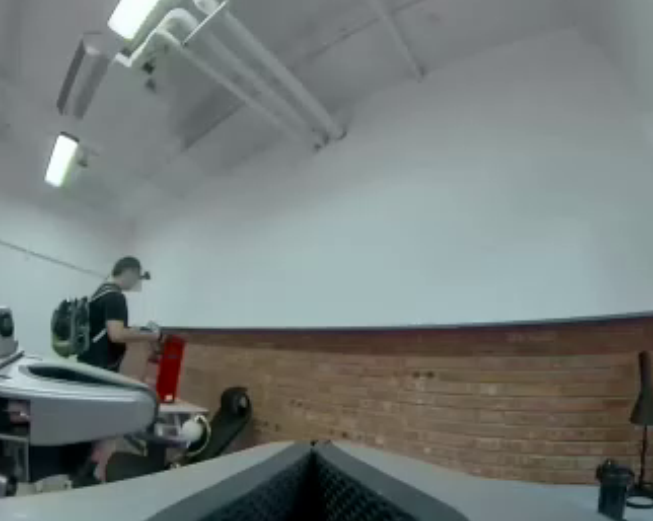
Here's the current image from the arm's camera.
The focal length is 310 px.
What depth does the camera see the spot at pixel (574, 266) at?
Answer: 3.4 ft.
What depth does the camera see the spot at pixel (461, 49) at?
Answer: 5.5 ft.
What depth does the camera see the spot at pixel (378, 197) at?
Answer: 5.8 ft.
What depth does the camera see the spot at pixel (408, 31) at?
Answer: 5.4 ft.
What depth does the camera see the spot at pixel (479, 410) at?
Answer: 3.9 ft.
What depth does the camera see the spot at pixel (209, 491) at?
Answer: 0.2 ft.
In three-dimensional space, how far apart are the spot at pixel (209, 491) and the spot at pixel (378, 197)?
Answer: ~5.9 ft
